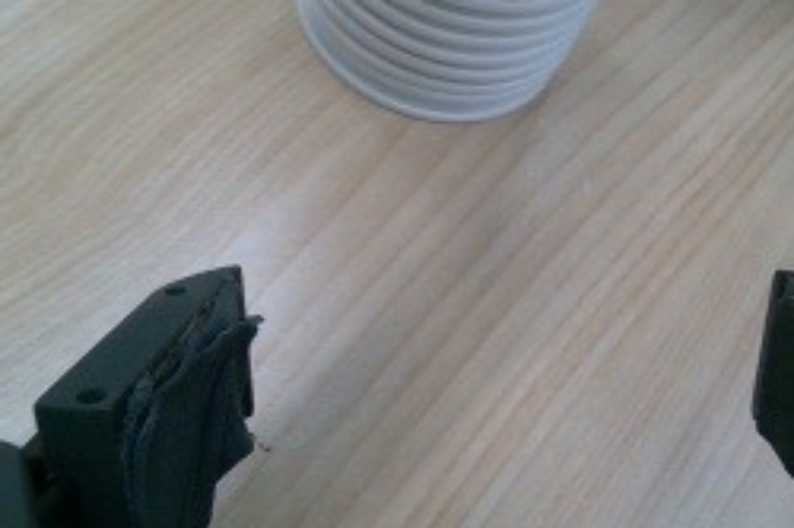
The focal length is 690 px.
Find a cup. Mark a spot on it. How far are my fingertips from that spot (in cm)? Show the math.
Where the fingertips would meet: pixel (493, 345), depth ≈ 11.4 cm
Cup: pixel (446, 4), depth ≈ 13.4 cm
Ahead = object depth - fingertip depth = 13.4 - 11.4 = 2.0 cm
Right of the fingertips ≈ -0.7 cm
Down from the fingertips ≈ -6.5 cm
Distance = sqrt(ahead^2 + right^2 + down^2) = sqrt(2.0^2 + (-0.7)^2 + (-6.5)^2) = 6.8 cm
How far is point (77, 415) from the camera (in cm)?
6.3
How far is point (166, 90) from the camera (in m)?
0.155
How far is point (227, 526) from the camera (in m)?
0.127
